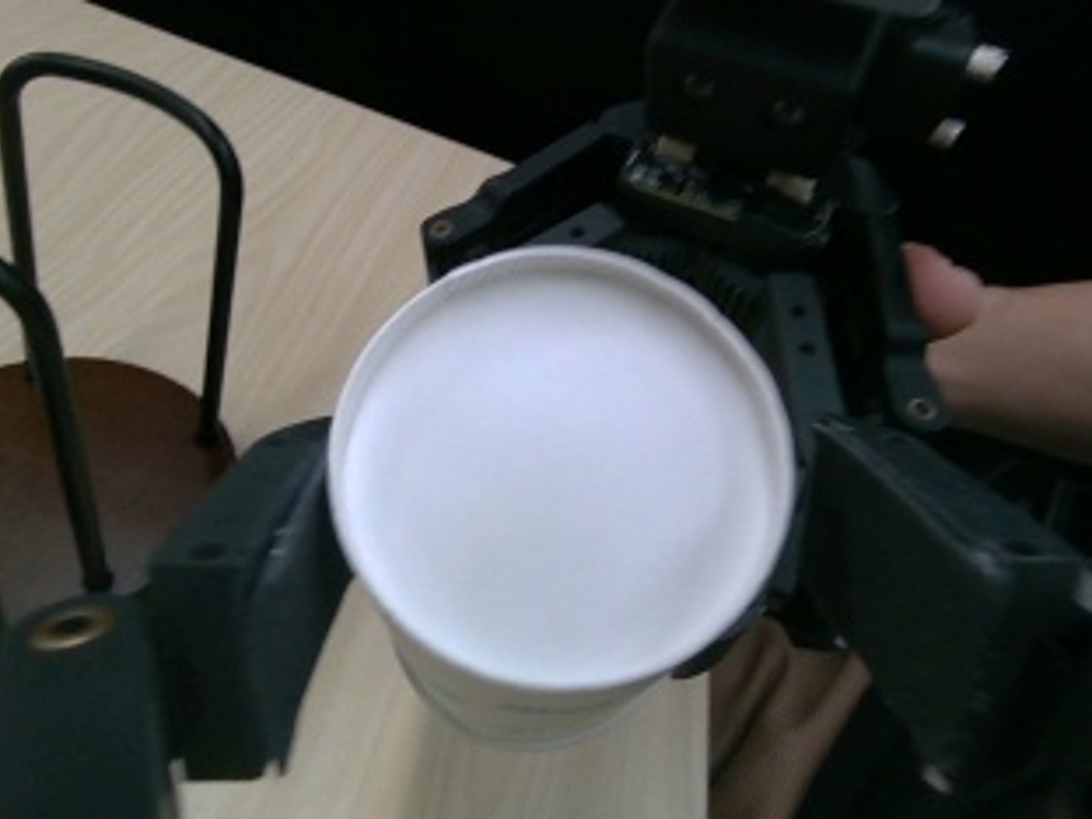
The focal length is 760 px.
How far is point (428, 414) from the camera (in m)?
0.09
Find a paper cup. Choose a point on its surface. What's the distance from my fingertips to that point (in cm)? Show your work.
Where the fingertips would meet: pixel (569, 471), depth ≈ 11.4 cm
Paper cup: pixel (561, 442), depth ≈ 9.8 cm
Ahead = object depth - fingertip depth = 9.8 - 11.4 = -1.6 cm
Right of the fingertips ≈ -0.2 cm
Down from the fingertips ≈ -0.5 cm
Distance = √(ahead² + right² + down²) = √((-1.6)² + (-0.2)² + (-0.5)²) = 1.7 cm
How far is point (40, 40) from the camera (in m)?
0.45
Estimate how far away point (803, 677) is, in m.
0.35
